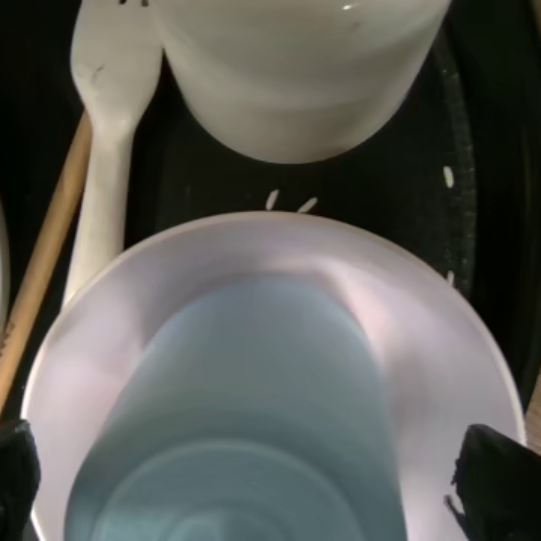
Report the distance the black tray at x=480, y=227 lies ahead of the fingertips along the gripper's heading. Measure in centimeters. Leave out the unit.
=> 7.1
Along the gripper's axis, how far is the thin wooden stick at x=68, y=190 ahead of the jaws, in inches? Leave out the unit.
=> 3.2
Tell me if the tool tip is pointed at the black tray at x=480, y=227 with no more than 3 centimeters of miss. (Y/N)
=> N
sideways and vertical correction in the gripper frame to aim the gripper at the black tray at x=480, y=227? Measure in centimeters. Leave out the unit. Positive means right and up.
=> 7.2, 2.0
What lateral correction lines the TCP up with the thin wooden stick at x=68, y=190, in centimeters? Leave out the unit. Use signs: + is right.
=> -5.8
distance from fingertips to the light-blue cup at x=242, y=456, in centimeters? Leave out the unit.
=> 1.8
